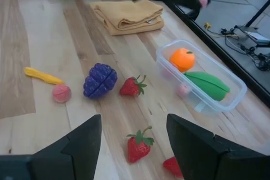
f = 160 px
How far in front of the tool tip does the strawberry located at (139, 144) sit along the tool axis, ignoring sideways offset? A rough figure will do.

9 cm in the pointing direction.

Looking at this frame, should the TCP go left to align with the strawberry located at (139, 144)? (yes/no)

no

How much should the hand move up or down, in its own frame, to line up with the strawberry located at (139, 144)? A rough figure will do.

The strawberry located at (139, 144) is 9 cm down.

